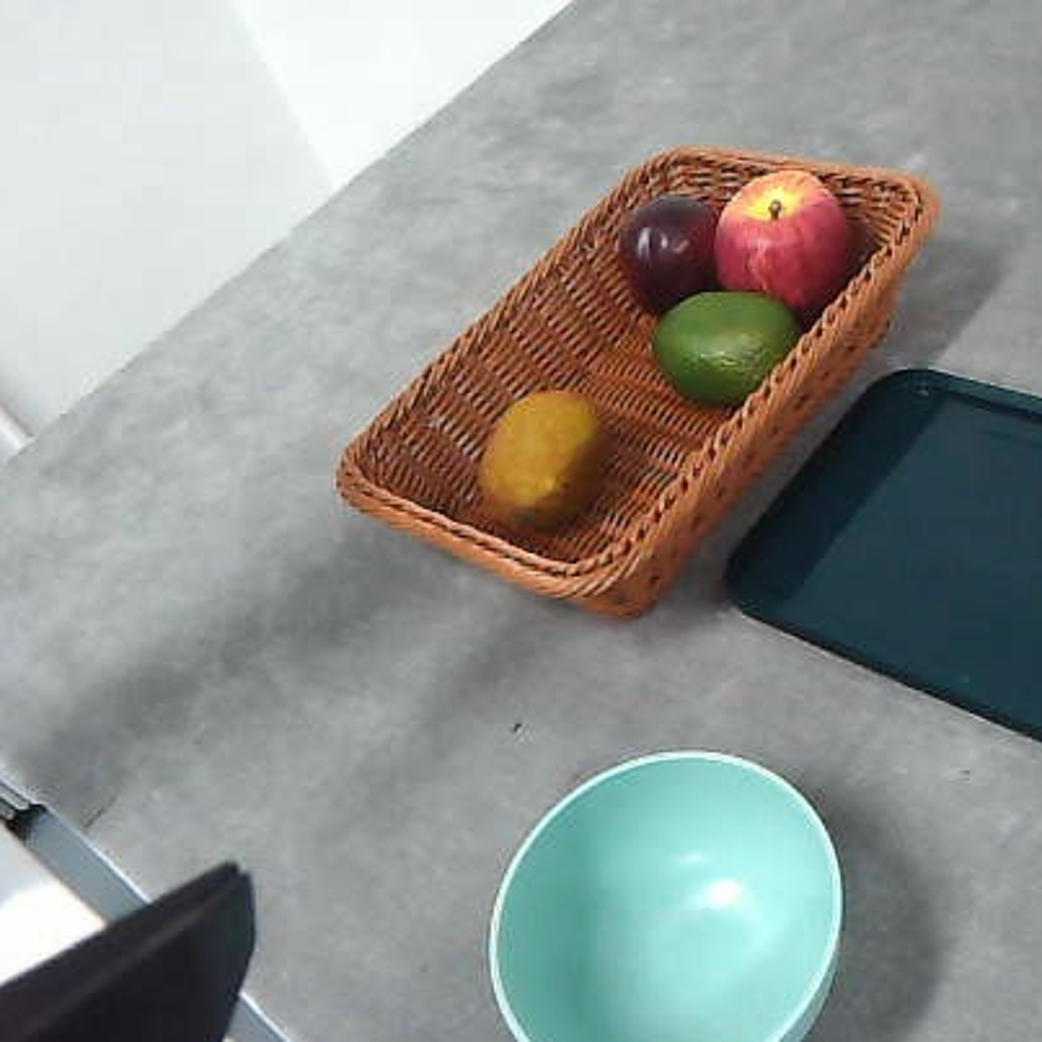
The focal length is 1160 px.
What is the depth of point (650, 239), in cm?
60.4
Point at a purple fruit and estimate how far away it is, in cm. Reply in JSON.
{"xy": [665, 252], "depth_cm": 60.0}
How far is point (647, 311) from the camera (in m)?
0.64
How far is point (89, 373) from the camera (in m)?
1.46
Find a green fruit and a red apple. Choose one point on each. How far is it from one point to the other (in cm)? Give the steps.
Green fruit: pixel (725, 345), depth: about 55.2 cm
Red apple: pixel (787, 239), depth: about 56.0 cm
Difference across the image: about 6.1 cm
Depth difference = 56.0 - 55.2 = 0.8 cm
Straight-line distance = sqrt(difference across the image^2 + depth difference^2) = sqrt(6.1^2 + 0.8^2) = 6.2 cm
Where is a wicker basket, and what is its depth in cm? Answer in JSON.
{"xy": [433, 417], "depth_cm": 59.7}
